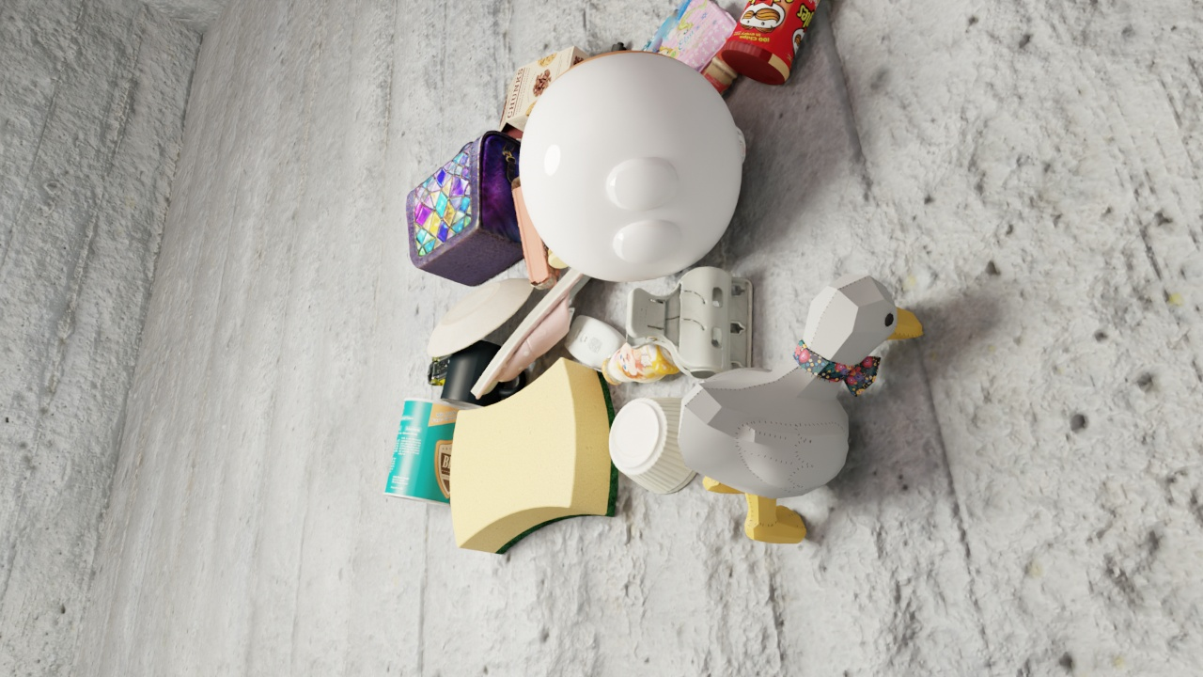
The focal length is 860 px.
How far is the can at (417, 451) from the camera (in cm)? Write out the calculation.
Edges: (431, 401), (416, 499)
Physical size ≈ 14.8 cm
Apparent size = √((431 - 416)² + (499 - 401)²) = 99 px
Depth = focal length · physical size / apparent size = 860 · 14.8 / 99 = 128.6 cm
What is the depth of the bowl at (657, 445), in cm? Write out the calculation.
Edges: (656, 397), (656, 494)
Physical size ≈ 11.1 cm
Apparent size = 494 - 397 = 97 px
Depth = focal length · physical size / apparent size = 860 · 11.1 / 97 = 98.4 cm
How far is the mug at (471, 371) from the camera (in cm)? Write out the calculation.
Edges: (442, 385), (525, 385)
Physical size ≈ 12.2 cm
Apparent size = 525 - 442 = 83 px
Depth = focal length · physical size / apparent size = 860 · 12.2 / 83 = 126.4 cm
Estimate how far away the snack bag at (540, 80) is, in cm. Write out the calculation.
Edges: (570, 46), (500, 130)
Physical size ≈ 17.5 cm
Apparent size = √((570 - 500)² + (130 - 46)²) = 109 px
Depth = focal length · physical size / apparent size = 860 · 17.5 / 109 = 138.1 cm
